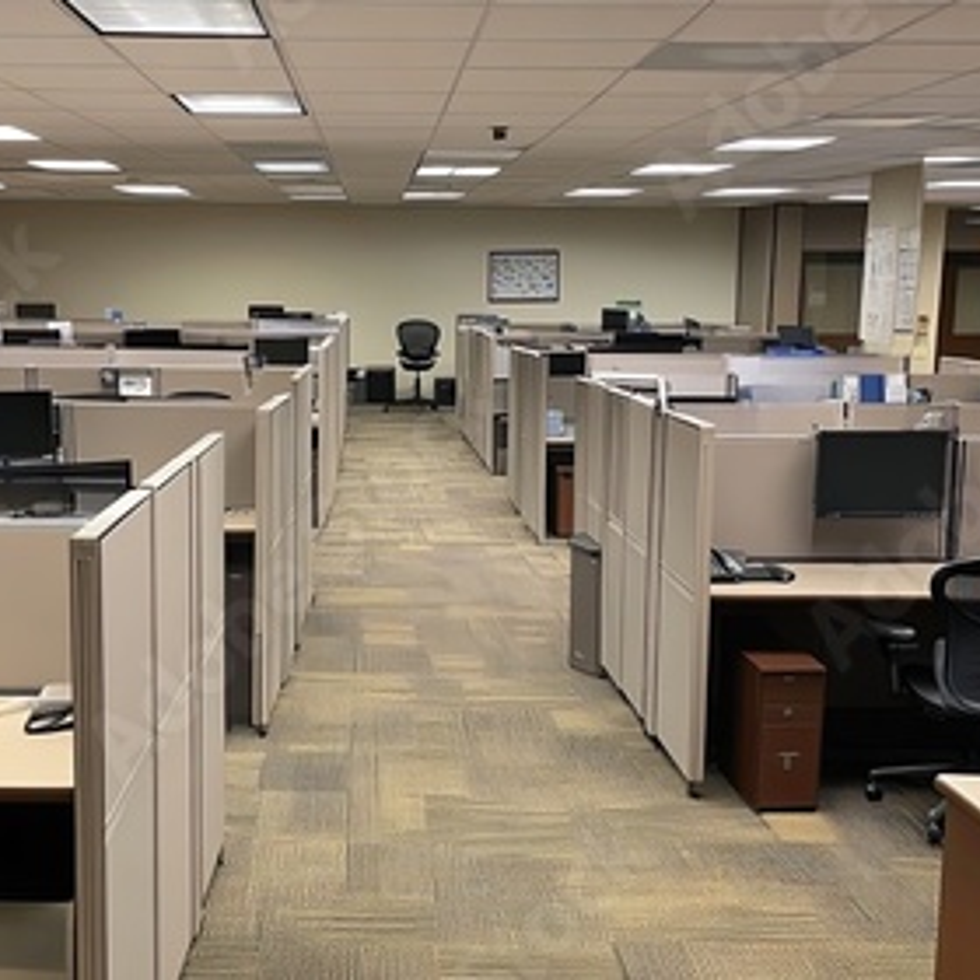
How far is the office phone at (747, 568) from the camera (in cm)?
421.9
